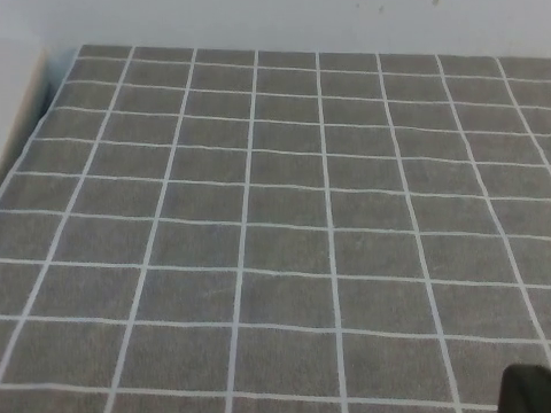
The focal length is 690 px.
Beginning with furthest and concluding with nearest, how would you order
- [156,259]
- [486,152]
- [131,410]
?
[486,152] → [156,259] → [131,410]

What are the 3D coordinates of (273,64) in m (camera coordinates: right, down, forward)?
(-0.001, -0.121, 0.597)

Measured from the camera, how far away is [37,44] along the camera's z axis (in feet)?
1.994

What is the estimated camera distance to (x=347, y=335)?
0.342m

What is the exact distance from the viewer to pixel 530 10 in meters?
0.608

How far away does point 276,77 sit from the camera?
1.893ft

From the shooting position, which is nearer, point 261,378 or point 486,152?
point 261,378

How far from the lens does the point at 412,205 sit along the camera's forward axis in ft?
1.436

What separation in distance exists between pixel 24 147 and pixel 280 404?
29.2cm

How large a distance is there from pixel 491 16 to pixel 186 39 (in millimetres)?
264

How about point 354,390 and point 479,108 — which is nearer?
point 354,390

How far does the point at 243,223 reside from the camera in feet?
1.353

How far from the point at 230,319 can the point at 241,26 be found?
1.098ft

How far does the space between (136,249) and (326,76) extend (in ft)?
0.876

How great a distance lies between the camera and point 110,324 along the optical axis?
1.114 ft

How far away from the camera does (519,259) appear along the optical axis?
0.399 meters

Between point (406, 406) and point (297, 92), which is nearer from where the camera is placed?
point (406, 406)

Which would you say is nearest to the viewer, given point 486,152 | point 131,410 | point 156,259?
point 131,410

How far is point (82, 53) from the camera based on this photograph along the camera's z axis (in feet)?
1.944

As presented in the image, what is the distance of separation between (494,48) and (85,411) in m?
0.488

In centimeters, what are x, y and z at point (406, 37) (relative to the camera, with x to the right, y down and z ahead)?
(11.5, -14.8, 61.8)

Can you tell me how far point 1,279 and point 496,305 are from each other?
0.851ft

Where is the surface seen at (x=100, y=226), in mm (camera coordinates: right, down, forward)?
(-101, 12, 402)
